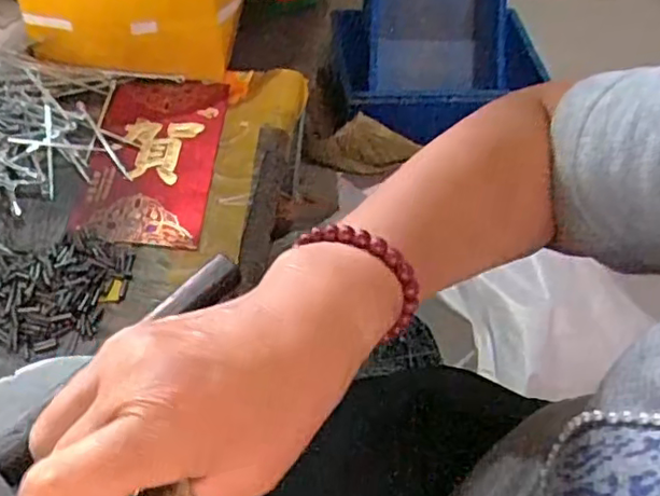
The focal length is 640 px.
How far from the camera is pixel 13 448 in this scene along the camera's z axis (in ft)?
0.883

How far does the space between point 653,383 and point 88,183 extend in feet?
1.108

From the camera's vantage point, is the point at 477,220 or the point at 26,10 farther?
the point at 26,10

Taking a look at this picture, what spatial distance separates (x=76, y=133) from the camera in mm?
440

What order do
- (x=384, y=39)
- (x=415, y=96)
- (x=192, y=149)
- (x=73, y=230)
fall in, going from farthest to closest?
(x=384, y=39) → (x=415, y=96) → (x=192, y=149) → (x=73, y=230)

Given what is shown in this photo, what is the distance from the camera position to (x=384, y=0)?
1.468 m

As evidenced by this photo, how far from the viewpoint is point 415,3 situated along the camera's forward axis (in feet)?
4.893

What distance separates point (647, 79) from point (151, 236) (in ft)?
0.909

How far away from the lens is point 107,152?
1.422 feet

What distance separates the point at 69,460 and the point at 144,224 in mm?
227

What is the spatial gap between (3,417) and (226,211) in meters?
0.185

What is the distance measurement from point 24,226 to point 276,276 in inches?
7.95

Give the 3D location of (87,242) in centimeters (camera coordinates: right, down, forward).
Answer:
(-15.0, -0.4, 37.9)

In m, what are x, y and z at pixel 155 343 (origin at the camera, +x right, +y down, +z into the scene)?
(-0.064, 0.035, 0.225)

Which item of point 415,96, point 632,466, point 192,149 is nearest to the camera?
point 632,466

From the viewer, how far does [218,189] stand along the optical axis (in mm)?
419

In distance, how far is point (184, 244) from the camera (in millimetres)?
392

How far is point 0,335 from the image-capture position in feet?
1.086

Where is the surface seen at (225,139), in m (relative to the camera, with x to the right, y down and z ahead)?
(-0.076, -0.077, 0.457)

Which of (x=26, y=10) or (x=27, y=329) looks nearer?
(x=27, y=329)

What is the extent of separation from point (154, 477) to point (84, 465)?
0.90 inches

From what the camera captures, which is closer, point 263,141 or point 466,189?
point 466,189

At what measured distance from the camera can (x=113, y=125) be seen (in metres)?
0.449
